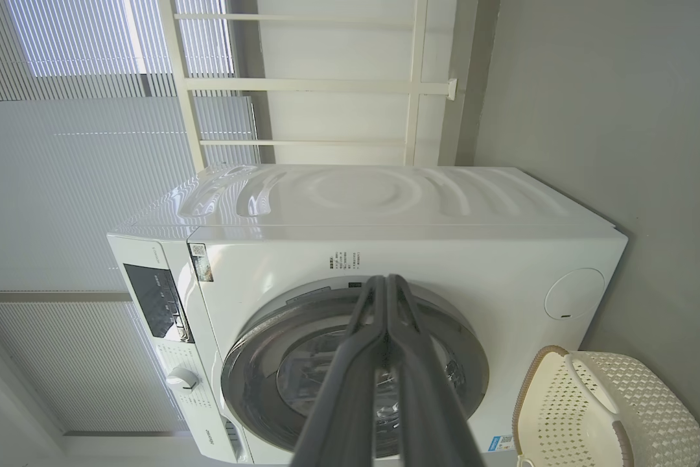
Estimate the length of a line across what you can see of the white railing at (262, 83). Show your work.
Actual span ≈ 74.0 cm
Edges: (175, 86), (420, 78)
Apparent span = √((420 − 175)² + (86 − 78)²) = 245 px
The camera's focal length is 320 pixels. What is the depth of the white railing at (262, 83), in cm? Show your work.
Depth = focal length × actual span / apparent span = 320 × 74.0 / 245 = 96.7 cm
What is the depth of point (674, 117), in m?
0.413
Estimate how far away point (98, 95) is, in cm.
105.2
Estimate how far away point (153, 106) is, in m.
1.084
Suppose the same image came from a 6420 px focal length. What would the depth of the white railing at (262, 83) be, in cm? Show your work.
Depth = focal length × actual span / apparent span = 6420 × 74.0 / 245 = 1939.1 cm
